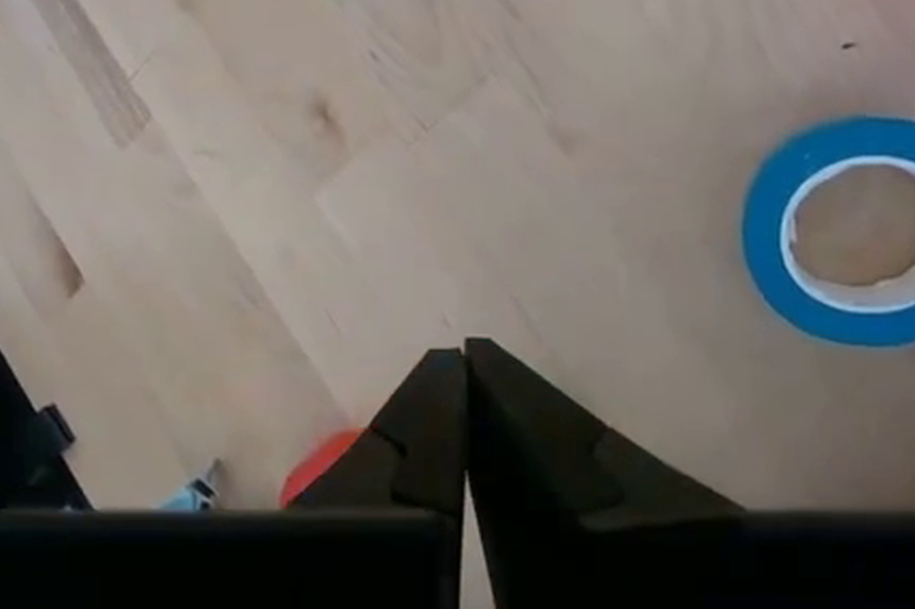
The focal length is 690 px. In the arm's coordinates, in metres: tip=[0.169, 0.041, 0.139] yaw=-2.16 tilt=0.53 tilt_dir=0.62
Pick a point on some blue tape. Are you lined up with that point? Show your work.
Blue tape: pixel (854, 137)
Going straight down, the gripper lands at: (623, 240)
Offset right in the picture ≈ 0.061 m
Offset up in the picture ≈ 0.036 m
Picture right, in the arm's axes = (cos(yaw), sin(yaw)) = (cos(-2.16), sin(-2.16)) = (-0.556, -0.831)
Picture up, in the arm's axes = (-sin(yaw), cos(yaw)) = (0.831, -0.556)
Move = offset right * picture right + offset up * picture up = 0.061 * (-0.556, -0.831) + 0.036 * (0.831, -0.556) = (-0.004, -0.071) m
Goal = tip + move = (0.169, 0.041) + (-0.004, -0.071) = (0.165, -0.030) m
Length of the move = sqrt((-0.004)^2 + (-0.071)^2) = 0.071 m
Lined up (within 0.02 m)? 0.071 >= 0.02, so no
